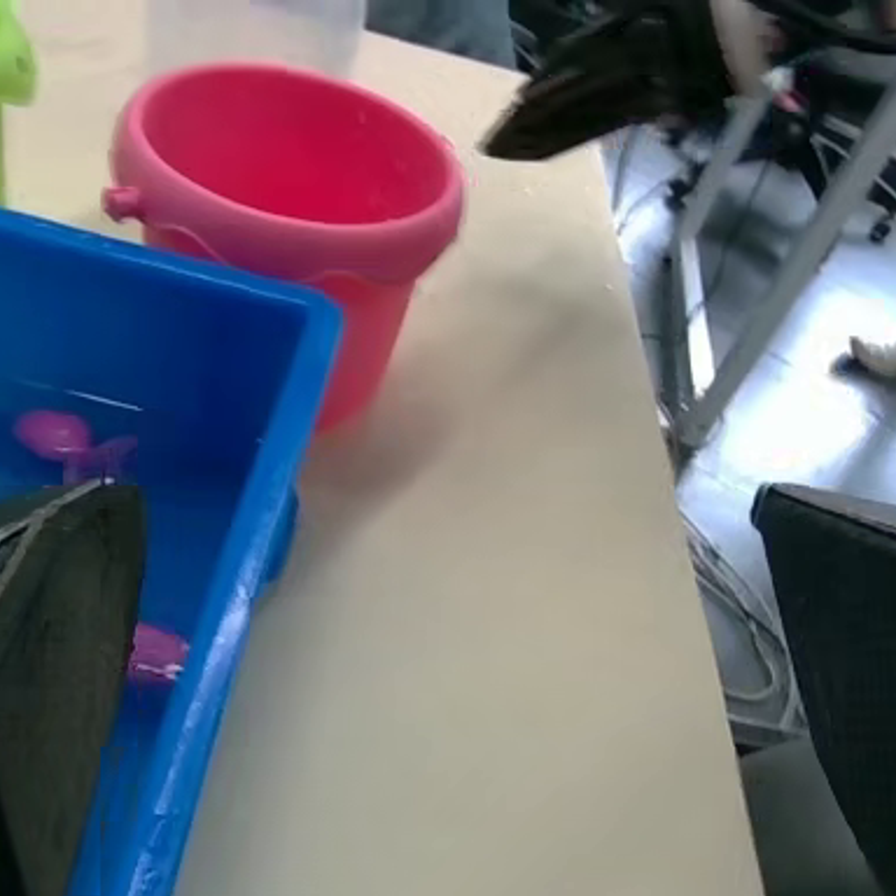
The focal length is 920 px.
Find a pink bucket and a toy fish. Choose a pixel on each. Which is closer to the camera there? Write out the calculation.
Pink bucket: at (283, 173), depth ≈ 34.4 cm
Toy fish: at (59, 437), depth ≈ 27.7 cm
Depths: 27.7 < 34.4
Closer: toy fish
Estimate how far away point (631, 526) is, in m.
0.366
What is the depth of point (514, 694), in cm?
29.9
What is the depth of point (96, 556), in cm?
8.3
